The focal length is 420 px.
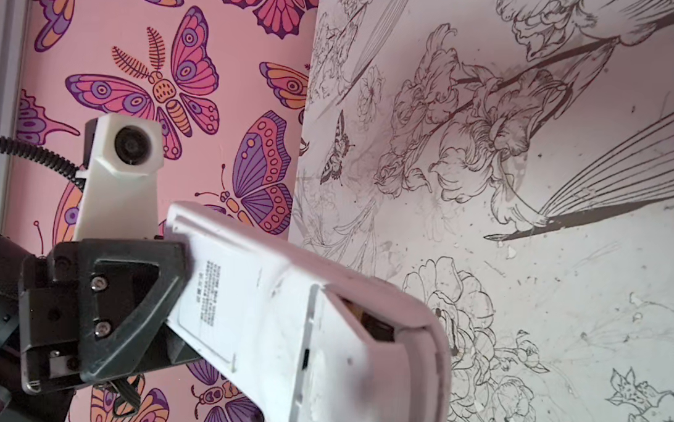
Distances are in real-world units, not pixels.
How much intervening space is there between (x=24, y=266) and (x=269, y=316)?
15.4 centimetres

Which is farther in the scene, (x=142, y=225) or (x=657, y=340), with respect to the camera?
(x=142, y=225)

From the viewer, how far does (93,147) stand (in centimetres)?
24.1

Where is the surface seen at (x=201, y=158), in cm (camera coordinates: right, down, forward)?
(-20.9, -7.5, 63.7)

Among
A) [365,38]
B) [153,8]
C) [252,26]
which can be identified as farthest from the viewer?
[252,26]

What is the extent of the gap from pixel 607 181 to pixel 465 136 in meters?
0.109

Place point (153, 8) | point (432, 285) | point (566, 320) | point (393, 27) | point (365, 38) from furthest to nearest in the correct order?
point (153, 8), point (365, 38), point (393, 27), point (432, 285), point (566, 320)

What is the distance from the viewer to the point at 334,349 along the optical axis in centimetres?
11.5

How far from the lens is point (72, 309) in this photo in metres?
0.206

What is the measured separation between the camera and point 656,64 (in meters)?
0.196

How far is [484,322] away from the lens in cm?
26.5

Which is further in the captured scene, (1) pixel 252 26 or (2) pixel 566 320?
(1) pixel 252 26

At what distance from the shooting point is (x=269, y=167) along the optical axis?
0.682m

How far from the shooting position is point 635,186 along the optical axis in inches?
7.73

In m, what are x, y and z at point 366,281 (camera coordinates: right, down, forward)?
(0.008, 0.019, 0.121)

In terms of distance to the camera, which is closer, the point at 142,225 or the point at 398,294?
the point at 398,294

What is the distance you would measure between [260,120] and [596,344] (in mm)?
568

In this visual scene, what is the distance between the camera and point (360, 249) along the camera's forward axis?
0.423 metres

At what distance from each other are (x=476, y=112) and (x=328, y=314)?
225 mm

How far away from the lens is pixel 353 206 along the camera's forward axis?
1.472ft

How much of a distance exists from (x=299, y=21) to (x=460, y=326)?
56.8 centimetres

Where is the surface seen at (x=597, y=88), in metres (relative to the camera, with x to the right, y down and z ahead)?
(0.133, -0.059, 0.219)

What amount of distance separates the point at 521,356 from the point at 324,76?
1.418 ft
